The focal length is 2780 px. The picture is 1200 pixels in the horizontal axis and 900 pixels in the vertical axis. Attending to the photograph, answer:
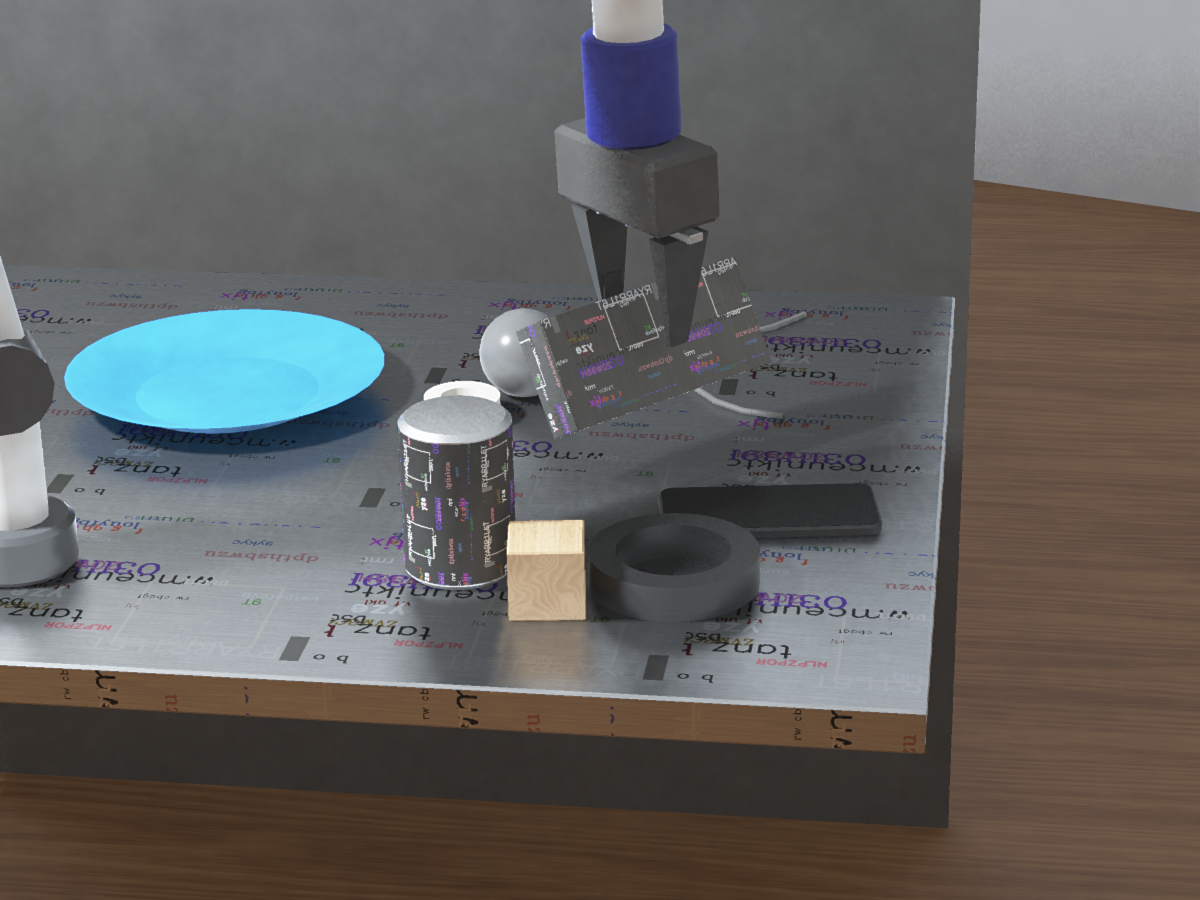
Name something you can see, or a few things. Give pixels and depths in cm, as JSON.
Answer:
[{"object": "plate", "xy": [224, 370], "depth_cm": 215.6}, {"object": "block", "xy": [546, 570], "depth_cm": 175.1}]

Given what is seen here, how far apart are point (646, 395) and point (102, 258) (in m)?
0.85

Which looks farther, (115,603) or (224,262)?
(224,262)

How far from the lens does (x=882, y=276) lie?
2.52 m

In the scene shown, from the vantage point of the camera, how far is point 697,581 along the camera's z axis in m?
1.76

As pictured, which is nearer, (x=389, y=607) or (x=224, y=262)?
(x=389, y=607)

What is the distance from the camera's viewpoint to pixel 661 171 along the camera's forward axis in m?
1.85

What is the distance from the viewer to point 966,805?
9.102ft

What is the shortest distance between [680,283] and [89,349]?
0.51 metres

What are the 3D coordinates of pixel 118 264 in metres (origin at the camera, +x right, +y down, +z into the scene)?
(-0.454, -0.175, 2.617)

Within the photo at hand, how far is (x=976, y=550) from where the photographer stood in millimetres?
3308

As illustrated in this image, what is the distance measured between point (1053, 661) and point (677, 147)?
1.33 metres

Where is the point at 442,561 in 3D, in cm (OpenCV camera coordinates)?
(-10.2, 7.2, 179.7)

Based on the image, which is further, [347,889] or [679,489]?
[347,889]

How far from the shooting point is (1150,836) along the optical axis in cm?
271.5

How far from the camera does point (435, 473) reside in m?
1.77

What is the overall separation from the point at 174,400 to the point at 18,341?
12.98 inches

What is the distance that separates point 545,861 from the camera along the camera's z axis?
8.831 feet
